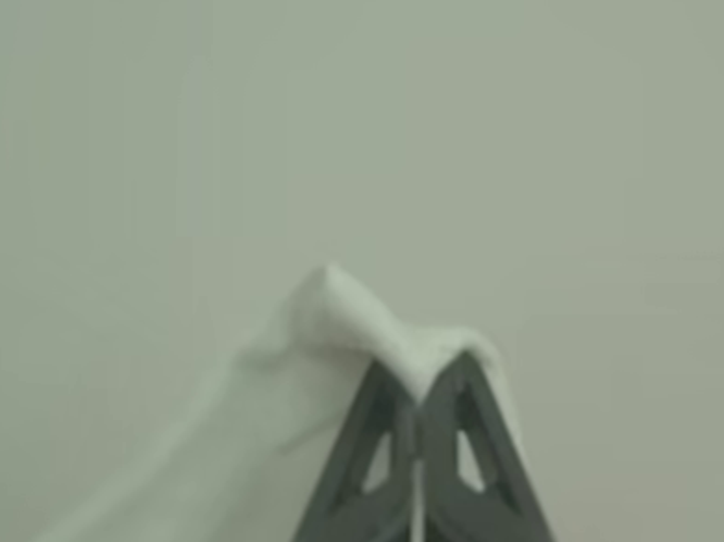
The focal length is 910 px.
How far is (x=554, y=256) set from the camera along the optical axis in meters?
0.267

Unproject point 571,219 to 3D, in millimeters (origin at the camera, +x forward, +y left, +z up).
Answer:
(269, -63, 15)

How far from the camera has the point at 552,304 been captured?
0.270 meters

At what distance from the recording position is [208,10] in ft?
0.768

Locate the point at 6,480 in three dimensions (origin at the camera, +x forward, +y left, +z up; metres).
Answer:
(0.250, 0.097, -0.057)

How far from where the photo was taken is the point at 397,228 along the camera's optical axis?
0.254m

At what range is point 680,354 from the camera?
0.308 m

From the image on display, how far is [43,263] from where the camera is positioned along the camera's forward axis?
24.0 centimetres

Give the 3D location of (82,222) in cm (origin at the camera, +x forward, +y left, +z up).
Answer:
(24.0, 7.3, 1.2)

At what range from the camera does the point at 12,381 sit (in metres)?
0.244

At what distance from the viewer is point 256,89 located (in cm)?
24.0

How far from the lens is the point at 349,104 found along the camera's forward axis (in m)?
0.245
